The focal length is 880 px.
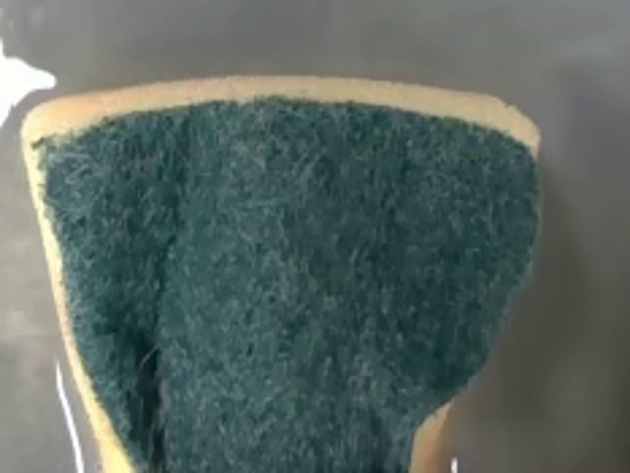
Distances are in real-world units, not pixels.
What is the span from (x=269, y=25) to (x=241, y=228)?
3.4 cm

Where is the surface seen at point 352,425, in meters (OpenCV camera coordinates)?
(0.004, 0.019, 0.089)

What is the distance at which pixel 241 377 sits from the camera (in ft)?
0.285

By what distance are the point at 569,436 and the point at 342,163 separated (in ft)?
0.175

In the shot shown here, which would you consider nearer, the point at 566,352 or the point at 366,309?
the point at 366,309

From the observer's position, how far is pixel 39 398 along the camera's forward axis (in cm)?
11.3

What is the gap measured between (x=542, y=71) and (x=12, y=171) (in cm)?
6.8

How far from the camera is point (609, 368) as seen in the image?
0.116 m

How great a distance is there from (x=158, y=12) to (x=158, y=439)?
5.2 cm

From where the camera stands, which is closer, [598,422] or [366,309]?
[366,309]

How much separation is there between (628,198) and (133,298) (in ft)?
0.211

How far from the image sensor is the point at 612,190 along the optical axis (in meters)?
0.113

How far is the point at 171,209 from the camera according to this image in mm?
88

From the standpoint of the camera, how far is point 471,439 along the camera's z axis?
0.380 feet

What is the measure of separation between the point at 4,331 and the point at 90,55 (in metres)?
0.037

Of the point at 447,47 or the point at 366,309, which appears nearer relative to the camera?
the point at 366,309

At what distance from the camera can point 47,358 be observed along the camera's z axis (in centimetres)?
11.3

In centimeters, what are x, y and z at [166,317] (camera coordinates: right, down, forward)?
(-1.5, 0.8, 8.8)

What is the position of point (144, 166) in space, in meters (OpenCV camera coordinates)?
(-0.017, -0.007, 0.087)

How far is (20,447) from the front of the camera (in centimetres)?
11.4

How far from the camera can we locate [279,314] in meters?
0.087
